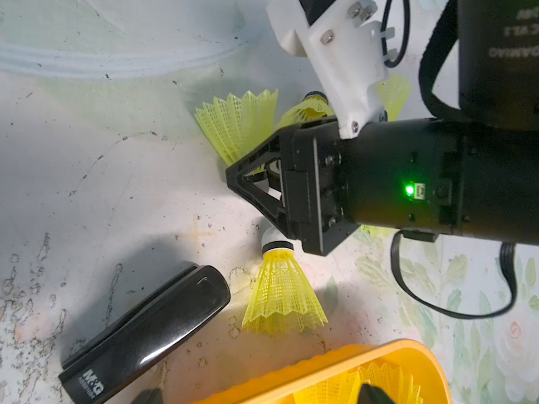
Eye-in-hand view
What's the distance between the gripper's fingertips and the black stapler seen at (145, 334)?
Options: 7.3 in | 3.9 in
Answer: 3.9 in
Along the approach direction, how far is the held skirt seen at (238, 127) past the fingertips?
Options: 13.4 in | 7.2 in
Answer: 7.2 in
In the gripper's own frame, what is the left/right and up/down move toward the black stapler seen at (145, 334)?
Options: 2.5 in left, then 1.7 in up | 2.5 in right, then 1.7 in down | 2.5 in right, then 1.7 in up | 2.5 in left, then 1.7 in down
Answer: 2.5 in left, then 1.7 in down
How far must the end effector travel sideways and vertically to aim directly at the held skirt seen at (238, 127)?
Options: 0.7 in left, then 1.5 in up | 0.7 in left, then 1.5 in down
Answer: 0.7 in left, then 1.5 in up
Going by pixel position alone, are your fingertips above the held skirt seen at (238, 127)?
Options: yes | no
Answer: no
